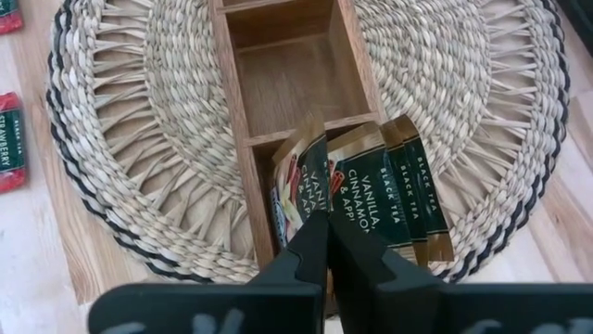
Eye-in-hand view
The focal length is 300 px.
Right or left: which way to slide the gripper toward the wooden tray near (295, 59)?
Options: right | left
left
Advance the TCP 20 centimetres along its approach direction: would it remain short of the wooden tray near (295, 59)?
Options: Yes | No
No
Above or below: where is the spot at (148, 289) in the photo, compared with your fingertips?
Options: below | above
below
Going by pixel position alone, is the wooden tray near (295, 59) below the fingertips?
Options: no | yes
no
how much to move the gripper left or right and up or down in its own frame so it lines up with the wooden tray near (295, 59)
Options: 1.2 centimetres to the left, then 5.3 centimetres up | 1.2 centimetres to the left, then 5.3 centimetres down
1.2 centimetres to the left, then 5.3 centimetres up
